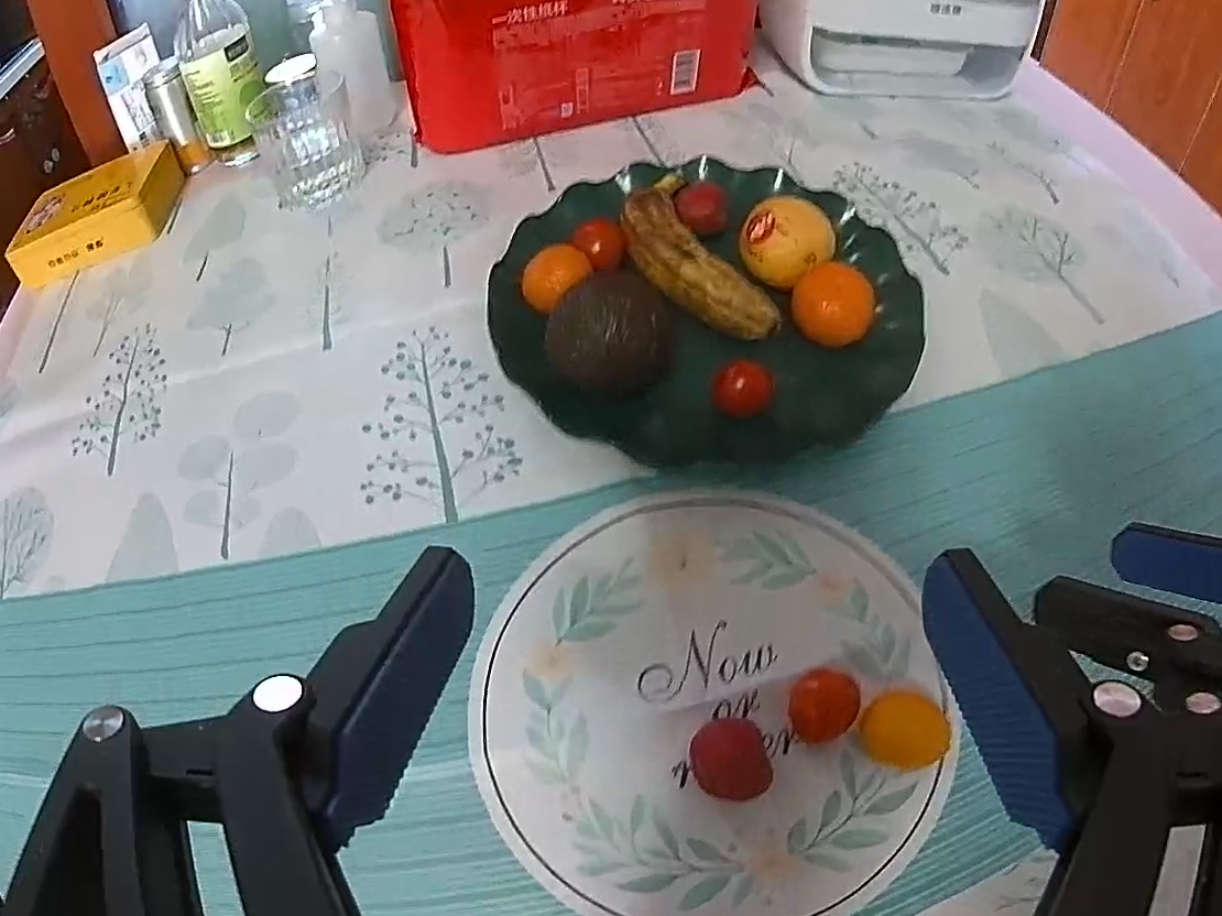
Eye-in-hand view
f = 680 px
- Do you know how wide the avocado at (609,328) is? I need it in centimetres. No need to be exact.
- 6 cm
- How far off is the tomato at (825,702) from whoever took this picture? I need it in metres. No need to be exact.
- 0.23 m
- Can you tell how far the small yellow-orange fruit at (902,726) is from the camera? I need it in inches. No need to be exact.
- 9 in
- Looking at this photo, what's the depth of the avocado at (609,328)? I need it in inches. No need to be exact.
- 12 in
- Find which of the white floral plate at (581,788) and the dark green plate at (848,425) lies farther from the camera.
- the dark green plate
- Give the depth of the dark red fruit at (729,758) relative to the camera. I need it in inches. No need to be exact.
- 8 in
